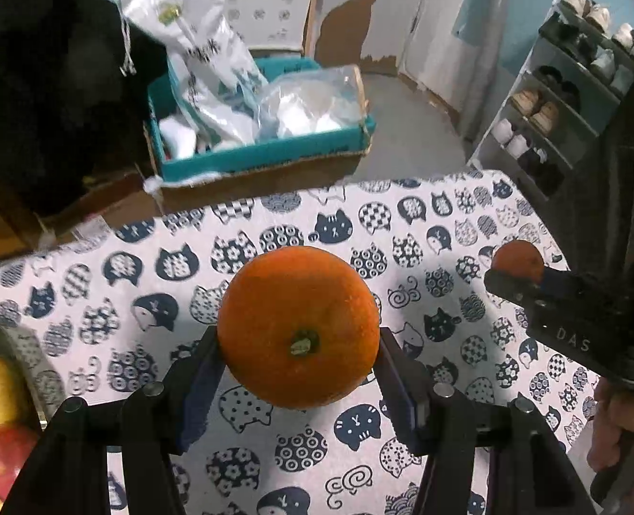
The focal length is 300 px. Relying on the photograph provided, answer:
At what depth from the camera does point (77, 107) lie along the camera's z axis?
32.2 centimetres

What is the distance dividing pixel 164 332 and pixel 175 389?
0.157 m

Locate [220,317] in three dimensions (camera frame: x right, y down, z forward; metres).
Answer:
(-0.033, 0.021, 0.097)

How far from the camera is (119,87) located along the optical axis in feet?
1.071

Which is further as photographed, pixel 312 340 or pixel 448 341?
pixel 448 341

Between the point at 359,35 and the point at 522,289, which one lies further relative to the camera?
the point at 359,35

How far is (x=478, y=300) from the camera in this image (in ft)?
1.000

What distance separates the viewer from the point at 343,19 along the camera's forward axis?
1.170 m

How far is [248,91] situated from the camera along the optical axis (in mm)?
399

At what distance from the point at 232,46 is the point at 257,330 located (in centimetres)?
52.6

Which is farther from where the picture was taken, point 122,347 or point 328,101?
point 328,101

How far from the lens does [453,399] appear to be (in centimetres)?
7.1

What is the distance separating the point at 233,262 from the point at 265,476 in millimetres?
180

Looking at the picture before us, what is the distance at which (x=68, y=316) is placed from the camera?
0.181 metres

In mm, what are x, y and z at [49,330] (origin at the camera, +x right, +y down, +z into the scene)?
(-232, 66, 172)

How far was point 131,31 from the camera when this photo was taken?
9.24 inches

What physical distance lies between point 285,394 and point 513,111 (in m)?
1.244
